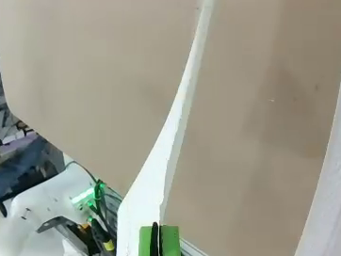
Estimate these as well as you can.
The estimated depth of the basket wall at <327, 192> from the camera is 239 millimetres.
The estimated depth of the surface at <68, 195> from the camera is 964 millimetres.
The estimated depth of the surface at <160, 34> from the camera is 408 millimetres.
The estimated depth of the surface at <233, 46> from the camera is 338 millimetres.
The estimated depth of the surface at <9, 123> from the camera is 2958 millimetres.
